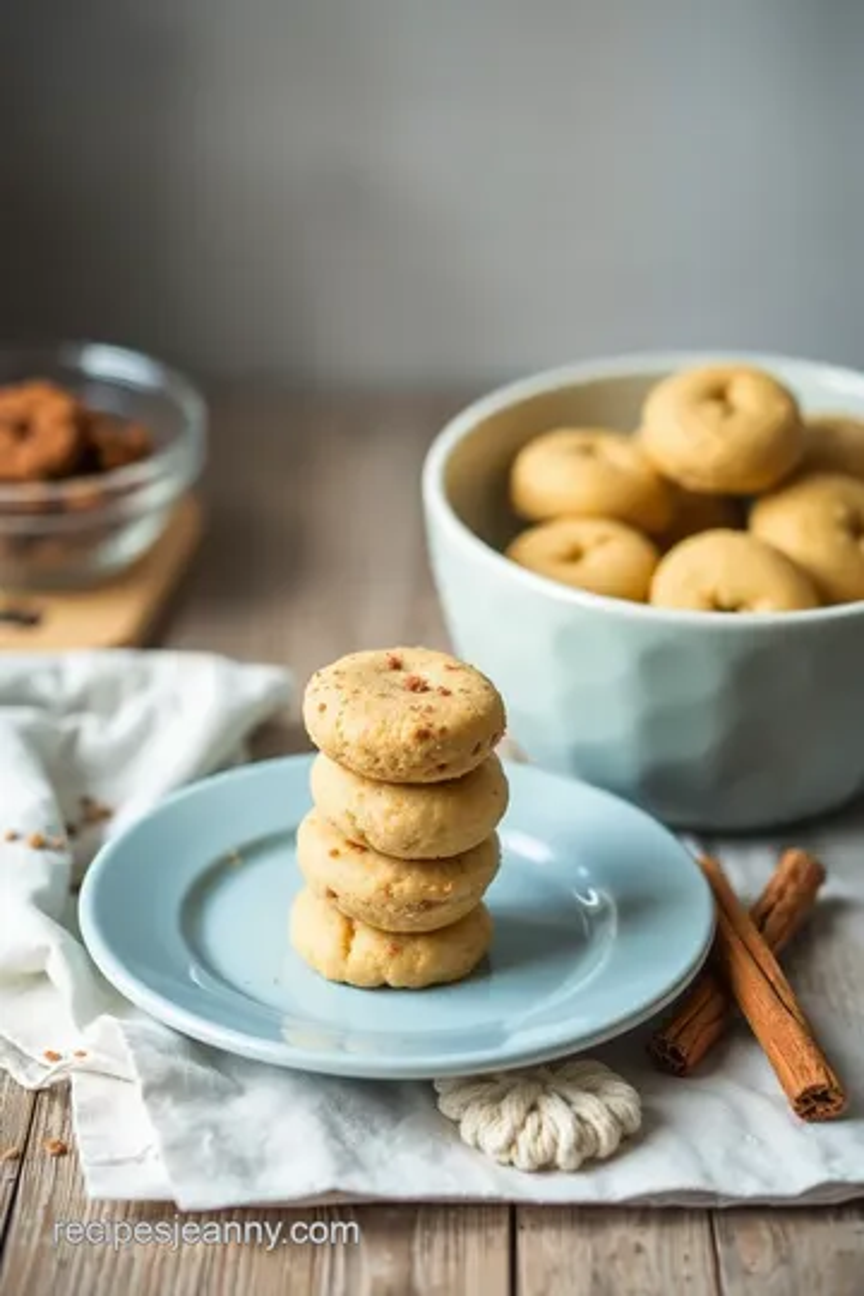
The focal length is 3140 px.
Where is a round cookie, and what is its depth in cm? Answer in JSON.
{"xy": [404, 714], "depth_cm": 82.6}
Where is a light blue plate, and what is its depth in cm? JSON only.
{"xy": [512, 1011], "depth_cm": 84.9}
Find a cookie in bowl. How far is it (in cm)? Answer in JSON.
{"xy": [589, 478], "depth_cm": 100.2}
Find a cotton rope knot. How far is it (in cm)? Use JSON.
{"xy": [543, 1114], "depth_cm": 81.6}
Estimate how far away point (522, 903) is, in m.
0.910
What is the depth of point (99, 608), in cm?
116.1
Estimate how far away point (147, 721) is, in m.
1.033
